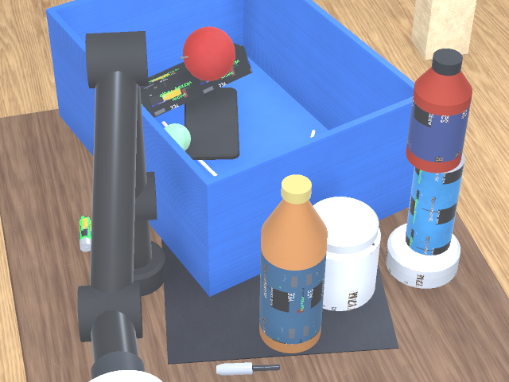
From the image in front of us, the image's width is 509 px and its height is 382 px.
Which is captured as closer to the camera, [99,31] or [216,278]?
[216,278]

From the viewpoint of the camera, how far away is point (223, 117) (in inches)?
60.96

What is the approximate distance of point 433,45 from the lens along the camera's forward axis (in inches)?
120.90

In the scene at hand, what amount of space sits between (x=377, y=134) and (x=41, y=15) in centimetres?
211.1

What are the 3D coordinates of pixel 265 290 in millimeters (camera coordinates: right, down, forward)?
(11, 106, 1218)

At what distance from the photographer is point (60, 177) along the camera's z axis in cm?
147.9

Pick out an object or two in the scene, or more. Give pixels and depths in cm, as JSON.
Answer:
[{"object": "phone", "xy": [213, 125], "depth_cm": 153.5}, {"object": "can", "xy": [419, 264], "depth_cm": 131.7}]

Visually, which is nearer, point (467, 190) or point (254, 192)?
point (254, 192)

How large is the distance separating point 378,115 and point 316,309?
0.775ft

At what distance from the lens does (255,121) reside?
5.128ft

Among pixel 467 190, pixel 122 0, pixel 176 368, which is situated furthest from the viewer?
pixel 467 190

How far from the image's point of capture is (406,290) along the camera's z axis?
52.51 inches

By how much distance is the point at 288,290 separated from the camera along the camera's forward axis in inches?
47.04

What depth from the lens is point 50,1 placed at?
3.22 meters

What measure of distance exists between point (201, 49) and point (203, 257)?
1.021 ft

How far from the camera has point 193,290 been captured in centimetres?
133.0

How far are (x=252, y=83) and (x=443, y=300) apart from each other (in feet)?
1.54

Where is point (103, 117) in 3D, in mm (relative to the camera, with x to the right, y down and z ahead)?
(-142, -70, 1088)
